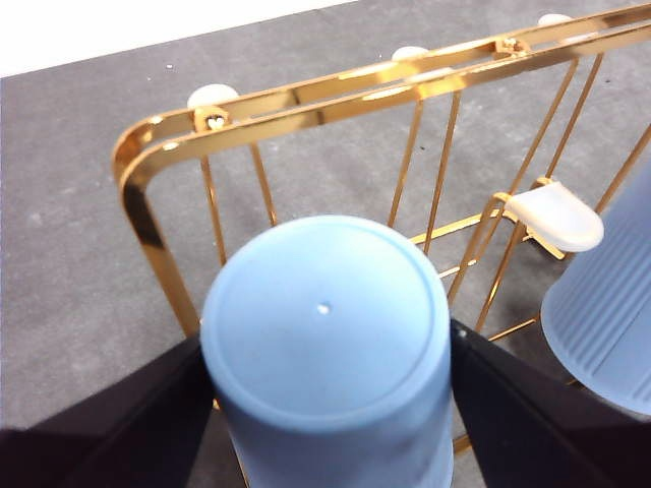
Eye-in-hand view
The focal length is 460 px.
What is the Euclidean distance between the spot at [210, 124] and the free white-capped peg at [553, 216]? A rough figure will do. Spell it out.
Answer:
four inches
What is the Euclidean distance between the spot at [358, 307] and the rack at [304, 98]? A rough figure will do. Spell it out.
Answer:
two inches
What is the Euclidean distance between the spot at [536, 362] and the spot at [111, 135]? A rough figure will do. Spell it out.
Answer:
fifteen inches
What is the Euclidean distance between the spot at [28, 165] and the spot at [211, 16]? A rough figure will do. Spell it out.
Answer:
ten inches
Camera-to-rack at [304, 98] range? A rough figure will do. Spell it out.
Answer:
five inches
